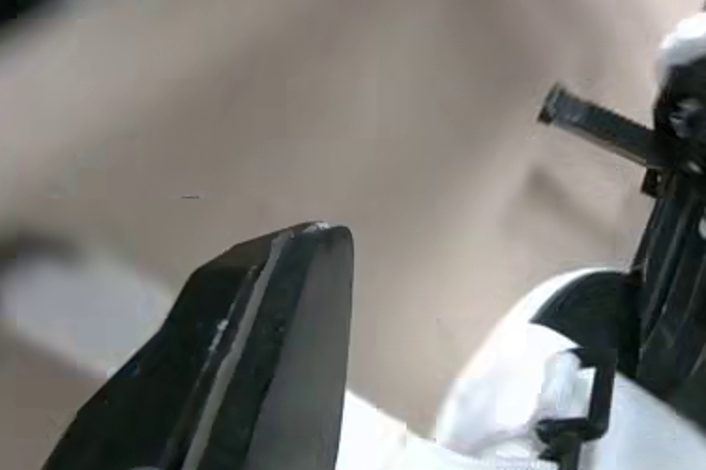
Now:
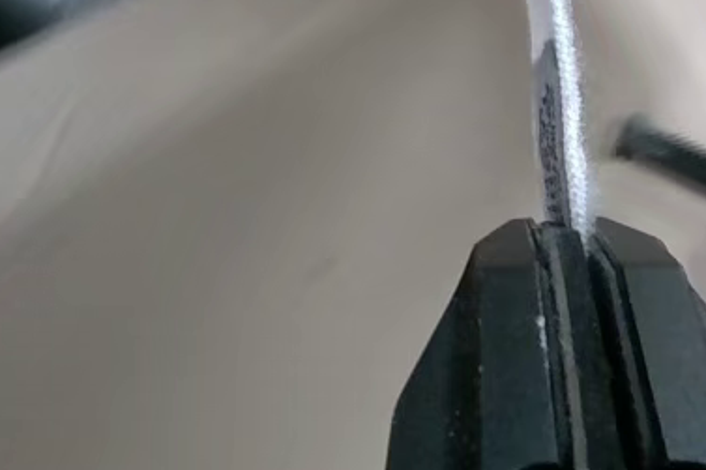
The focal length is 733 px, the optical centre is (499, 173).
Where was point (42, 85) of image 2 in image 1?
[87, 118]
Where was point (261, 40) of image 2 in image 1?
[259, 51]
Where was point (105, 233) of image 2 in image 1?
[141, 228]
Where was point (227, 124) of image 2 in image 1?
[232, 130]
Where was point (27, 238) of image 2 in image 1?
[85, 238]
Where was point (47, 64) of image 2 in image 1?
[89, 100]
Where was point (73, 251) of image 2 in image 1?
[119, 245]
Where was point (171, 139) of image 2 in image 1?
[187, 148]
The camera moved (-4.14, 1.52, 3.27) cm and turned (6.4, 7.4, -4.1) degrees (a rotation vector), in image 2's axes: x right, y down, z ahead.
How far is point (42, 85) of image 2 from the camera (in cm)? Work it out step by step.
Match in image 1: (87, 118)
Lens distortion: small
With the camera's turn undone = (87, 118) rotated by (-6.4, -7.4, 4.1) degrees = (-43, 164)
Shift in x = -43 - 42 = -85 px
Pixels from centre = -43 - 499 = -542 px
Depth = (focal length * move right - pixels from centre * move ahead) / shift = (733 * (-4.14) - (-542) * 3.27) / (-85) = (-3034.62 - (-1772.34)) / (-85) = -1262.28 / (-85) = 14.9 cm
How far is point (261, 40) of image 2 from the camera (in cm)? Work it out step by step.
Match in image 1: (259, 51)
Lens distortion: small
With the camera's turn undone = (259, 51) rotated by (-6.4, -7.4, 4.1) degrees = (160, 109)
Shift in x = 160 - 261 = -101 px
Pixels from centre = 160 - 499 = -339 px
Depth = (focal length * move right - pixels from centre * move ahead) / shift = (733 * (-4.14) - (-339) * 3.27) / (-101) = (-3034.62 - (-1108.53)) / (-101) = -1926.09 / (-101) = 19.1 cm
